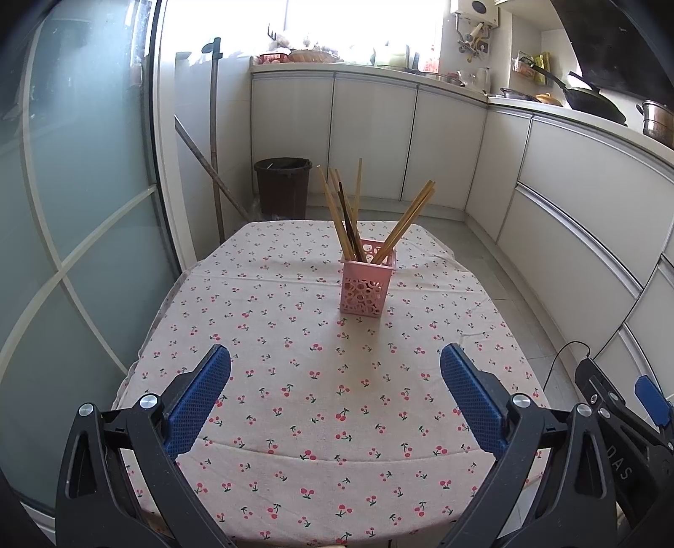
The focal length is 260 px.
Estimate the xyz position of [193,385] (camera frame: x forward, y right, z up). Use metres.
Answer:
(0.077, -0.051, -0.039)

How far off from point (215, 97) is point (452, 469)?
35.44 inches

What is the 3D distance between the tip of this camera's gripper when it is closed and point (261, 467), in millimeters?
207

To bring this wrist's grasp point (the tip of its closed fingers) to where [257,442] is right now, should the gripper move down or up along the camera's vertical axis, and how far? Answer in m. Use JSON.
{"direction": "down", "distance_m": 0.153}

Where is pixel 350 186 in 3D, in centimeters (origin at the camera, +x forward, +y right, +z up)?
(131.6, 7.3, 46.5)

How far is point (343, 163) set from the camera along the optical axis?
123.5 cm

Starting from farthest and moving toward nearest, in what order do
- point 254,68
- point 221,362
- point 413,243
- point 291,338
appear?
point 254,68 → point 413,243 → point 291,338 → point 221,362

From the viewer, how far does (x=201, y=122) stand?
631mm

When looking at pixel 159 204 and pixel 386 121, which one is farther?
pixel 386 121

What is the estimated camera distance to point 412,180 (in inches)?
50.58

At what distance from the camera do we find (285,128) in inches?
43.89

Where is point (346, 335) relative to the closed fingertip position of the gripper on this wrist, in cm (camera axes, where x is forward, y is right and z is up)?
(25.0, 1.5, -5.5)

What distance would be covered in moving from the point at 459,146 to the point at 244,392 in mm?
1414

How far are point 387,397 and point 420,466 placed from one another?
10.2 cm

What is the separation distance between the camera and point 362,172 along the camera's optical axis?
1.264m

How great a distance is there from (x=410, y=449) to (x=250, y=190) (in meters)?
1.303

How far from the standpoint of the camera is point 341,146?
1.177 m

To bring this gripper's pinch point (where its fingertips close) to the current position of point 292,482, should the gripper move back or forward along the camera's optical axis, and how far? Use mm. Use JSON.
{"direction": "forward", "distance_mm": 75}

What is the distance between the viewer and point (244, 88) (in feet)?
2.978

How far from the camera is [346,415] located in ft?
0.914

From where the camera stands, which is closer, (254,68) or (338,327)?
(338,327)

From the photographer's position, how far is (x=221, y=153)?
85.0cm

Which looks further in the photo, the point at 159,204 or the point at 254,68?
the point at 254,68

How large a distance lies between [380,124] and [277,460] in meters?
1.315

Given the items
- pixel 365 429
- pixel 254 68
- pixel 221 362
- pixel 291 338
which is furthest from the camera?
pixel 254 68

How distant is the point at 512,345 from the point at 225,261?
579 mm

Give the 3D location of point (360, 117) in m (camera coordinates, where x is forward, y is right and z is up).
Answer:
(1.085, 0.115, 0.757)
